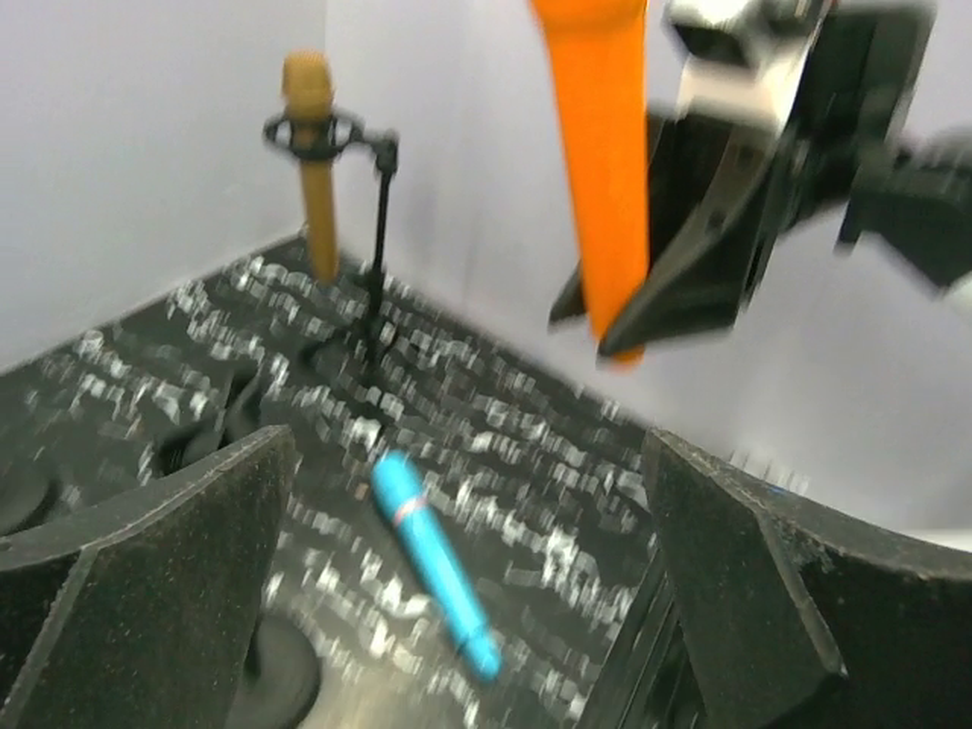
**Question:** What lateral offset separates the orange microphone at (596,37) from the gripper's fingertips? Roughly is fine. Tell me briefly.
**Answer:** 4 centimetres right, more or less.

